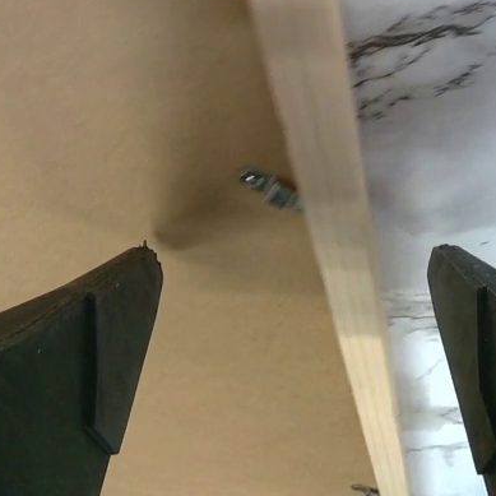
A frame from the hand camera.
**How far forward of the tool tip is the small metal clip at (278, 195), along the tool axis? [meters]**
0.019

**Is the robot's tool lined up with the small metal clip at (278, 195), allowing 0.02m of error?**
Yes

